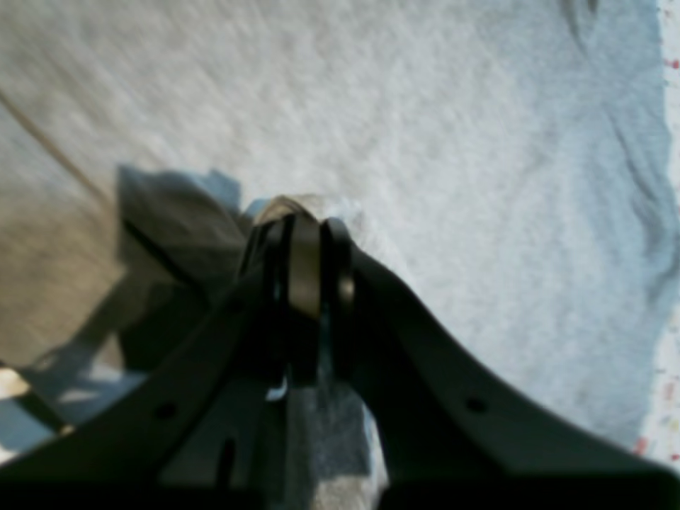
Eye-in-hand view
(1) what depth is the point at (166,71) at
(Unit: cm) Format: JSON
Solution: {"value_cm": 13.7}
(2) what depth is the point at (531,98) at
(Unit: cm) Format: JSON
Solution: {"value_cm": 25.6}
(3) what depth is the point at (659,131) at
(Unit: cm) Format: JSON
Solution: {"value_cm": 34.7}
(4) what depth is the point at (93,267) at
(Unit: cm) Format: JSON
Solution: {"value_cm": 12.4}
(5) what depth is the point at (380,226) at
(Unit: cm) Format: JSON
Solution: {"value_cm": 18.7}
